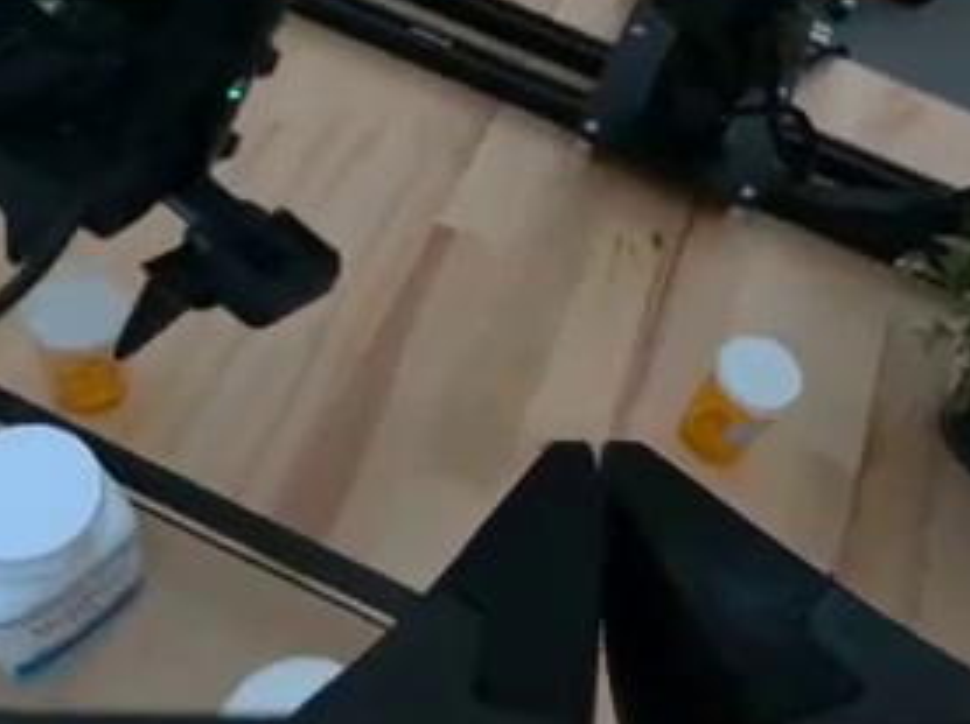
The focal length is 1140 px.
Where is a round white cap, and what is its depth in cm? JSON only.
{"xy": [26, 487], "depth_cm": 29.8}
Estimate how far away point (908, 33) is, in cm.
225.3
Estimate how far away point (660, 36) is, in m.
0.76
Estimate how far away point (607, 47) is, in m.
0.77
